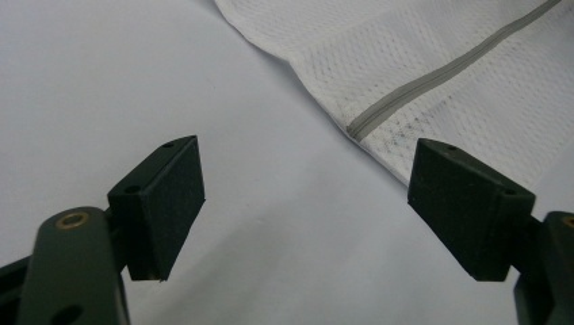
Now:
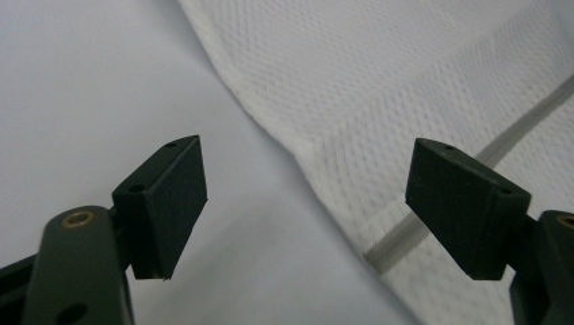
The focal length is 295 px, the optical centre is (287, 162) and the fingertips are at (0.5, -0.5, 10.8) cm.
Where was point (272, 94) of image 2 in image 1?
[269, 30]
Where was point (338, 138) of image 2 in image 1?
[323, 53]
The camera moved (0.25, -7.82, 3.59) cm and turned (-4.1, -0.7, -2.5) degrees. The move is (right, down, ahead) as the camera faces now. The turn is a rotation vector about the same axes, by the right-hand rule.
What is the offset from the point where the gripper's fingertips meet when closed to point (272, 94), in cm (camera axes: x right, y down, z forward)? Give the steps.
In image 1: (269, 30)
Lens distortion: small
Without the rotation = (269, 30) rotated by (4.1, 0.7, 2.5) degrees = (278, 3)
Disparity in y = 3 - 94 = -91 px
Pixels from centre = 3 - 162 = -159 px
Depth = (focal length * move down - pixels from centre * move ahead) / disparity = (295 * (-7.82) - (-159) * 3.59) / (-91) = (-2306.9 - (-570.81)) / (-91) = -1736.09 / (-91) = 19.1 cm
Right of the camera = (x - centre x) * depth / focal length = (272 - 287) * 19.1 / 295 = -1.0 cm
Down from the camera = (y - centre y) * depth / focal length = (94 - 162) * 19.1 / 295 = -4.4 cm
From the fingertips = (right, down, depth) - fingertips = (-1.0, -4.4, 19.1) - (0.5, -0.5, 10.8) = (-1.5, -3.9, 8.3) cm
Would the fingertips close on that exact spot? no
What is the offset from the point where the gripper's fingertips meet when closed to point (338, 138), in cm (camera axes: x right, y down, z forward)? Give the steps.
In image 1: (323, 53)
Lens distortion: small
Without the rotation = (323, 53) rotated by (4.1, 0.7, 2.5) degrees = (333, 30)
Disparity in y = 30 - 138 = -108 px
Pixels from centre = 30 - 162 = -132 px
Depth = (focal length * move down - pixels from centre * move ahead) / disparity = (295 * (-7.82) - (-132) * 3.59) / (-108) = (-2306.9 - (-473.88)) / (-108) = -1833.02 / (-108) = 17.0 cm
Right of the camera = (x - centre x) * depth / focal length = (338 - 287) * 17.0 / 295 = 2.9 cm
Down from the camera = (y - centre y) * depth / focal length = (138 - 162) * 17.0 / 295 = -1.4 cm
From the fingertips = (right, down, depth) - fingertips = (2.9, -1.4, 17.0) - (0.5, -0.5, 10.8) = (2.4, -0.9, 6.2) cm
Would the fingertips close on that exact spot? no
